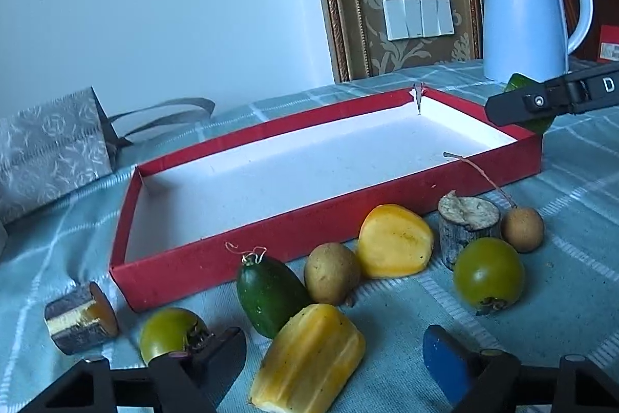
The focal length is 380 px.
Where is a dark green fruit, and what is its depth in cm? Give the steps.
Position in the image: (272, 293)
Endpoints: (243, 311), (288, 268)
Size in the image = √((288 − 243)² + (311 − 268)²) = 62 px
True size ≈ 2.9 cm
Depth = focal length × true size ÷ size in the image = 380 × 2.9 ÷ 62 = 17.8 cm
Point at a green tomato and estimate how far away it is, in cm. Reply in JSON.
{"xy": [488, 272], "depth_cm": 16.2}
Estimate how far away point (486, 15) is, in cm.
52.5
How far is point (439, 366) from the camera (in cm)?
12.0
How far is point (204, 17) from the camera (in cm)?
62.5
